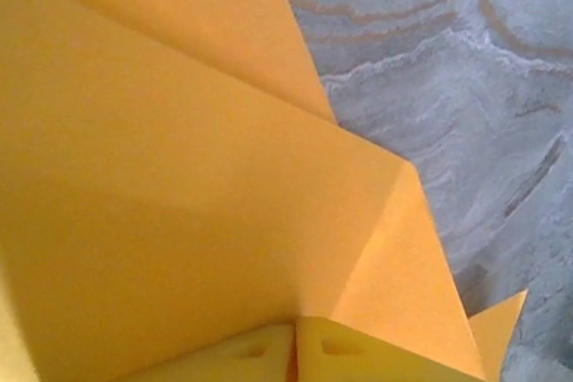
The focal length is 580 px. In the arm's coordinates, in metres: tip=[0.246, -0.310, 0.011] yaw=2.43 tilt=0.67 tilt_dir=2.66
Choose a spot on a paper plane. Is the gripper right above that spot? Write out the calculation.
Paper plane: pixel (92, 162)
Spot straight below the gripper: (285, 351)
Gap right in the image ≈ -0.028 m
Gap up in the image ≈ 0.040 m
Image right, in the arm's axes = (cos(yaw), sin(yaw)) = (cos(2.43), sin(2.43)) = (-0.757, 0.653)
Image up, in the arm's axes = (-sin(yaw), cos(yaw)) = (-0.653, -0.757)
Move = gap right * image right + gap up * image up = -0.028 * (-0.757, 0.653) + 0.040 * (-0.653, -0.757) = (-0.005, -0.049) m
Goal = tip + move = (0.246, -0.310) + (-0.005, -0.049) = (0.241, -0.359) m
Distance to move = sqrt((-0.005)^2 + (-0.049)^2) = 0.049 m
Lined up (within 0.02 m)? 0.049 >= 0.02, so no
